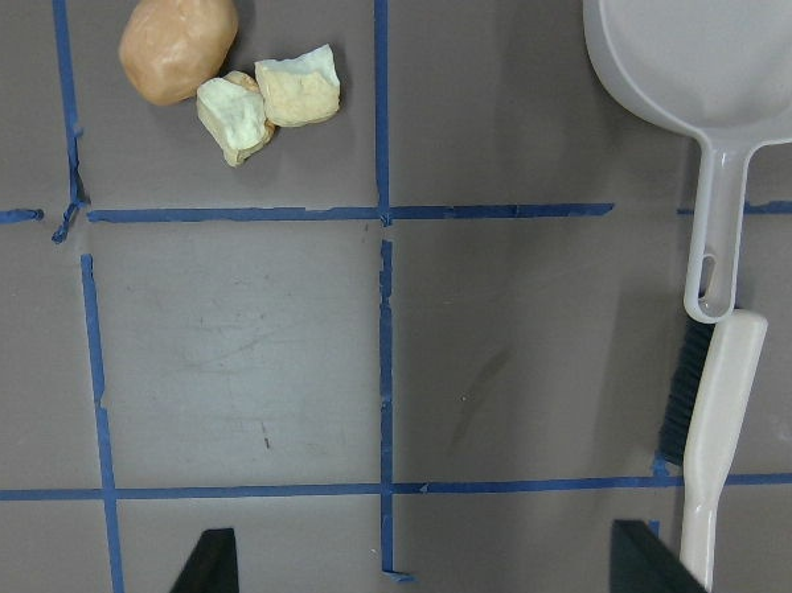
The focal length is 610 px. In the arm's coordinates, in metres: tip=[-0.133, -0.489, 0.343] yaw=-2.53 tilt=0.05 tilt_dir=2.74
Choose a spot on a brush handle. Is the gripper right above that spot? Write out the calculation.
Brush handle: at (729, 373)
Going straight down, the gripper lands at: (379, 323)
Error right in the image ≈ 0.262 m
Error up in the image ≈ -0.035 m
Image right, in the arm's axes = (cos(yaw), sin(yaw)) = (cos(-2.53), sin(-2.53)) = (-0.819, -0.574)
Image up, in the arm's axes = (-sin(yaw), cos(yaw)) = (0.574, -0.819)
Move = error right * image right + error up * image up = 0.262 * (-0.819, -0.574) + (-0.035) * (0.574, -0.819) = (-0.235, -0.122) m
Target = tip + move = (-0.133, -0.489) + (-0.235, -0.122) = (-0.368, -0.611) m
Distance to move = sqrt((-0.235)^2 + (-0.122)^2) = 0.265 m
Lined up (within 0.02 m)? 0.265 >= 0.02, so no
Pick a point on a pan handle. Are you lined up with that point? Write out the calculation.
Pan handle: at (719, 198)
Going straight down, the gripper lands at: (379, 323)
Error right in the image ≈ 0.236 m
Error up in the image ≈ 0.095 m
Image right, in the arm's axes = (cos(yaw), sin(yaw)) = (cos(-2.53), sin(-2.53)) = (-0.819, -0.574)
Image up, in the arm's axes = (-sin(yaw), cos(yaw)) = (0.574, -0.819)
Move = error right * image right + error up * image up = 0.236 * (-0.819, -0.574) + 0.095 * (0.574, -0.819) = (-0.139, -0.213) m
Target = tip + move = (-0.133, -0.489) + (-0.139, -0.213) = (-0.272, -0.702) m
Distance to move = sqrt((-0.139)^2 + (-0.213)^2) = 0.254 m
Lined up (within 0.02 m)? 0.254 >= 0.02, so no
